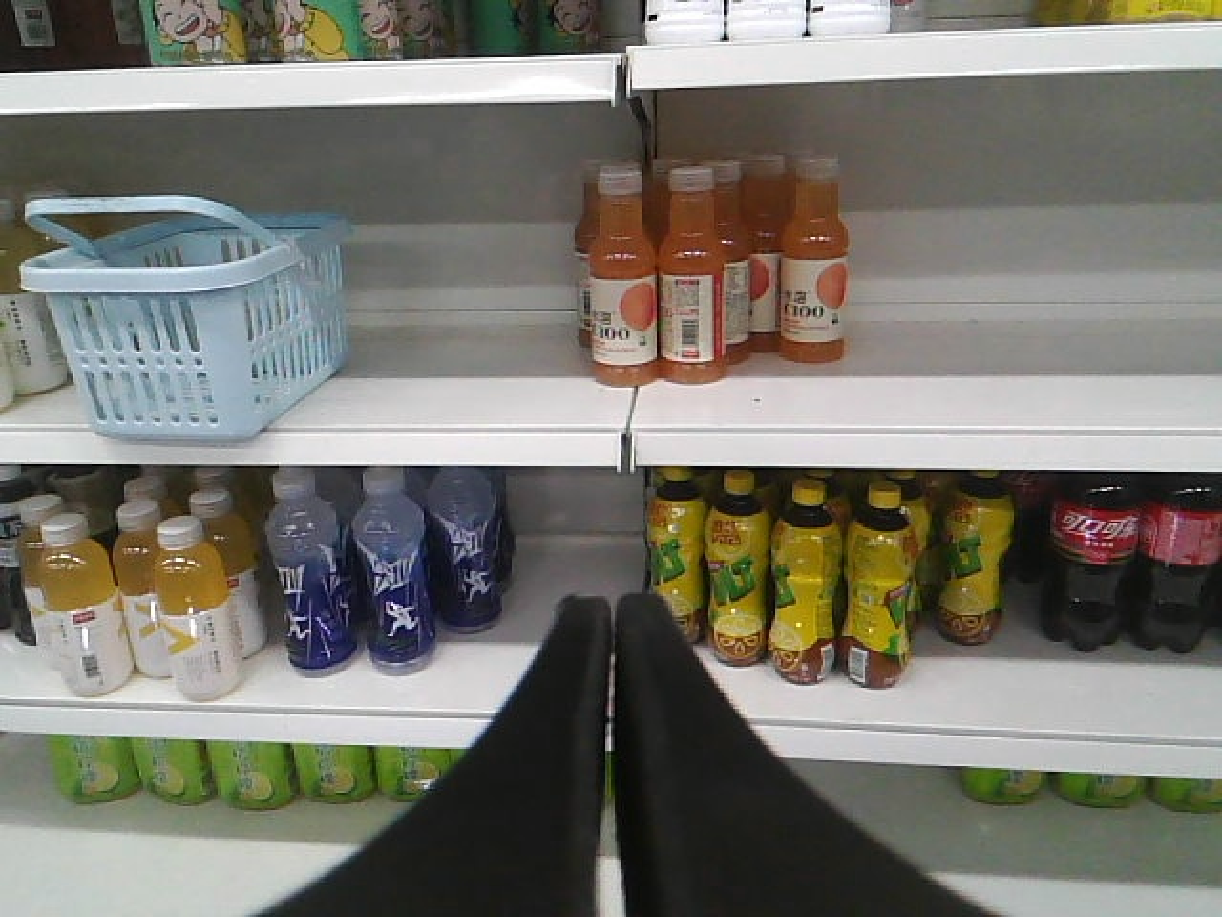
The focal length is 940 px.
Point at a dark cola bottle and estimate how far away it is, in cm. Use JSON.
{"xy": [1096, 507], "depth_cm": 92.6}
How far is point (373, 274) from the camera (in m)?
1.140
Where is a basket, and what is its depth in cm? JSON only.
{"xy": [197, 319], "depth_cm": 75.1}
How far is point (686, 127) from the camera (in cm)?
105.3
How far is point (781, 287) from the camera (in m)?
0.954
